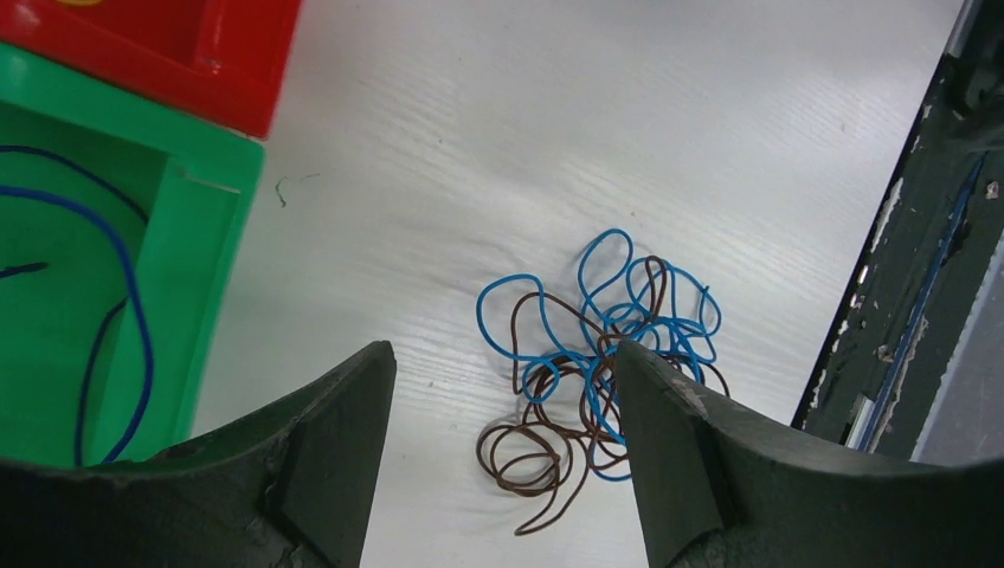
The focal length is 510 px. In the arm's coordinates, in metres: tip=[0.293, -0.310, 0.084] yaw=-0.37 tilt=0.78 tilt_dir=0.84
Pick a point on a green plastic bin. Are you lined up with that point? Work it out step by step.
Green plastic bin: pixel (179, 165)
Where the gripper would land if lowered straight down: (448, 303)
Gap right in the image ≈ -0.083 m
Gap up in the image ≈ 0.054 m
Image right, in the arm's axes = (cos(yaw), sin(yaw)) = (cos(-0.37), sin(-0.37)) = (0.932, -0.362)
Image up, in the arm's axes = (-sin(yaw), cos(yaw)) = (0.362, 0.932)
Move = gap right · image right + gap up · image up = -0.083 · (0.932, -0.362) + 0.054 · (0.362, 0.932) = (-0.058, 0.080) m
Target = tip + move = (0.293, -0.310) + (-0.058, 0.080) = (0.235, -0.230) m
Length of the move = √((-0.058)² + 0.080²) = 0.099 m
Lined up (within 0.02 m)? 0.099 ≥ 0.02, so no
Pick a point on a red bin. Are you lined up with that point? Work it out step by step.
Red bin: pixel (193, 52)
Where the gripper would land if lowered straight down: (448, 303)
Gap right in the image ≈ -0.077 m
Gap up in the image ≈ 0.082 m
Image right, in the arm's axes = (cos(yaw), sin(yaw)) = (cos(-0.37), sin(-0.37)) = (0.932, -0.362)
Image up, in the arm's axes = (-sin(yaw), cos(yaw)) = (0.362, 0.932)
Move = gap right · image right + gap up · image up = -0.077 · (0.932, -0.362) + 0.082 · (0.362, 0.932) = (-0.042, 0.104) m
Target = tip + move = (0.293, -0.310) + (-0.042, 0.104) = (0.251, -0.206) m
Length of the move = √((-0.042)² + 0.104²) = 0.112 m
Lined up (within 0.02 m)? 0.112 ≥ 0.02, so no
